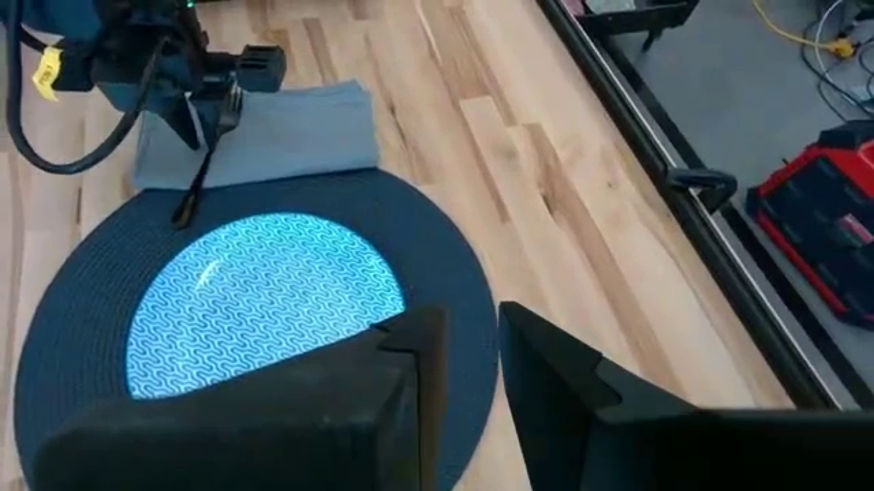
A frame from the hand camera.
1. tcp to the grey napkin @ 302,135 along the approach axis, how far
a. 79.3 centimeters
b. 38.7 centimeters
b. 38.7 centimeters
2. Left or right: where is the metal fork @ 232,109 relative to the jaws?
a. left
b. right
a. left
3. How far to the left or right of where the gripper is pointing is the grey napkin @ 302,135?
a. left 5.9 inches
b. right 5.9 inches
a. left 5.9 inches
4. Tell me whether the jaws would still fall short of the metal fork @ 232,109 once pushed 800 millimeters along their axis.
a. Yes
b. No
b. No
